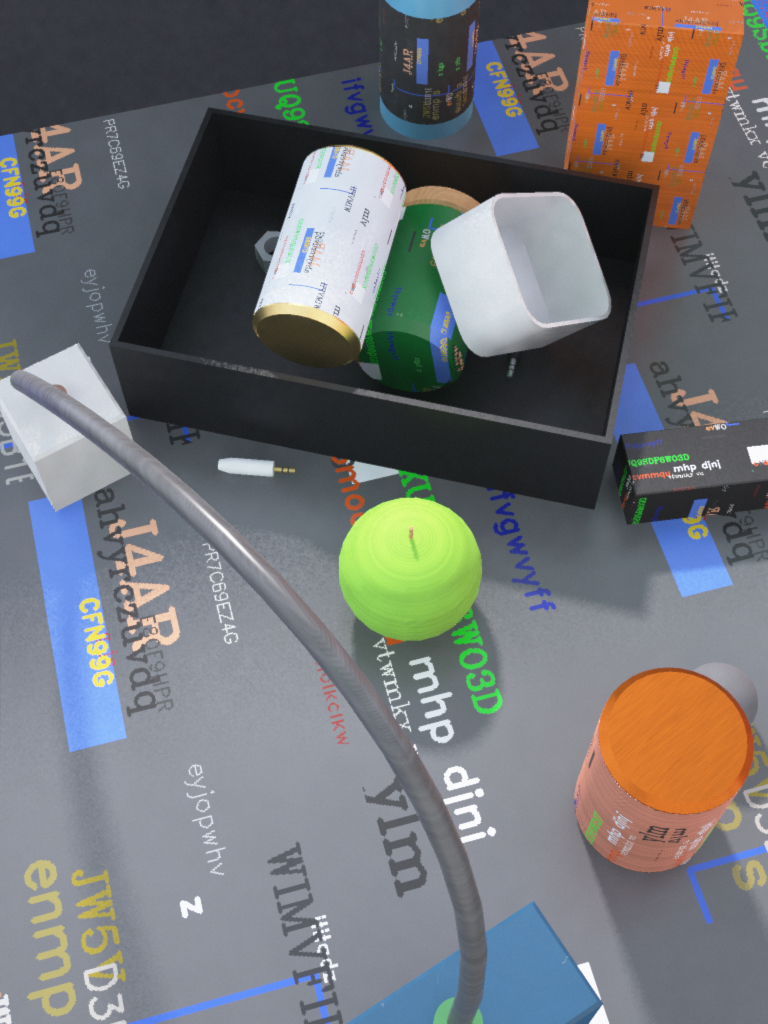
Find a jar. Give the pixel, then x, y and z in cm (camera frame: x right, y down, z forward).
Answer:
(416, 301), at (2.0, -12.7, 83.2)

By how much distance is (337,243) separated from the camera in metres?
0.800

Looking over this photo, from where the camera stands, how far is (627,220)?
906mm

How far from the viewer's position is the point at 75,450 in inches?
31.86

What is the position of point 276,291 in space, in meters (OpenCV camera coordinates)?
(-0.062, -0.126, 0.792)

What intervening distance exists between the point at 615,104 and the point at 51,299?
1.282 ft

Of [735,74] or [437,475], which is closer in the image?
[437,475]

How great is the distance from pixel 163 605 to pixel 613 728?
0.951 feet

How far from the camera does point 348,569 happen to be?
76.5 centimetres

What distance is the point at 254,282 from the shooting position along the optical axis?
932mm

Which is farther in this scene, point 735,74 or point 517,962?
point 735,74

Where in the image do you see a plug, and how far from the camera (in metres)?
(252, 467), 0.853 metres

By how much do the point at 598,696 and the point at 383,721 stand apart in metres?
0.343

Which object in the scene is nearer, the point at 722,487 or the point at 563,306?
the point at 722,487

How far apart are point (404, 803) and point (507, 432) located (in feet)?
0.715

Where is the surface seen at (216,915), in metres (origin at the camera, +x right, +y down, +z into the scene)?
(-0.088, 0.212, 0.727)

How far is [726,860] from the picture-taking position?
0.740 metres

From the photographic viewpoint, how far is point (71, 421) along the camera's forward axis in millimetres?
578

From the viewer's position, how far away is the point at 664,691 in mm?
670
